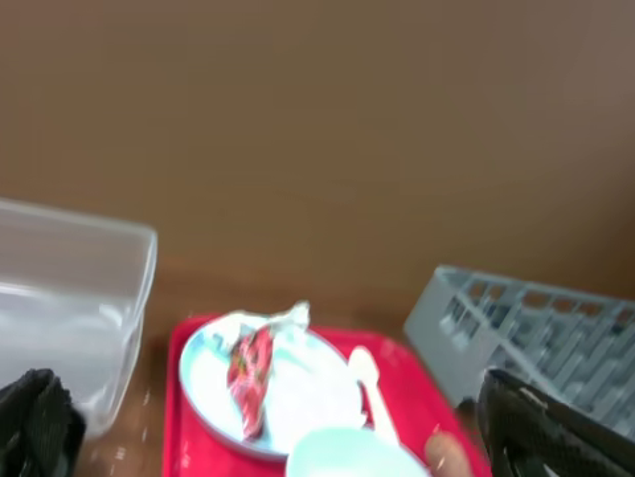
alignment offset from the tool axis to the red tray seen at (197, 456)	Left by 2.4 inches; down by 9.5 inches
the white spoon seen at (361, 363) left-right offset from the gripper axis	Right by 4.1 inches
TCP aim correction toward the pale blue plate seen at (347, 452)	Right by 2.4 inches; down by 9.2 inches
the white spoon seen at (361, 363) distance along gripper axis	12.5 inches
fingertip plane to the pale blue plate seen at (347, 452)	6.4 inches
